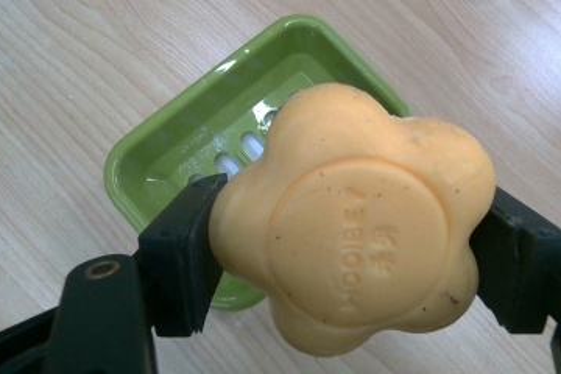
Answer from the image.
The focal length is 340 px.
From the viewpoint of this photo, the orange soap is 2.5 inches away.
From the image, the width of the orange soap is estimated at 2.4 inches.
